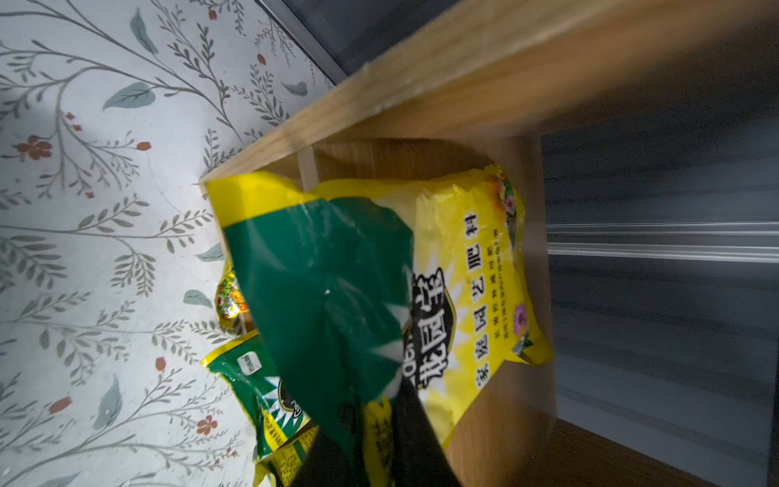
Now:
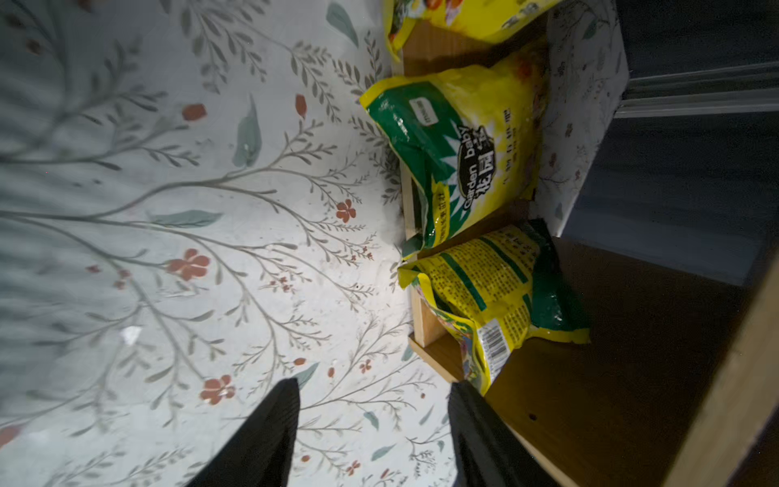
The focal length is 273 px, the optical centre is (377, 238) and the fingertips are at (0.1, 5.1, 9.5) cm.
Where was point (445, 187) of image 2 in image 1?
[268, 414]
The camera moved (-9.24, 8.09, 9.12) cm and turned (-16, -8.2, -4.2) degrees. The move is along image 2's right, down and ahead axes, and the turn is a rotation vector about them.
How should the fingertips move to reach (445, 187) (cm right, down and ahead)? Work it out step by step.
Match in image 1: (268, 414)
Lens distortion: small
Corrected for the turn = (268, 414) rotated by (16, 8.2, 4.2) degrees = (313, 310)
Parallax in x = 313 − 445 = -132 px
Pixels from centre = 313 − 377 = -64 px
Depth = (focal length × move right − pixels from centre × move ahead) ÷ parallax = (273 × (-9.24) − (-64) × 9.12) ÷ (-132) = (-2522.52 − (-583.68)) ÷ (-132) = -1938.84 ÷ (-132) = 14.7 cm
Right of the camera ≈ 3.6 cm
Down from the camera ≈ -2.6 cm
From the fingertips = (right, down, depth) − fingertips = (3.6, -2.6, 14.7) − (0.1, 5.1, 9.5) = (3.5, -7.7, 5.2) cm
Would the fingertips close on that exact spot? no
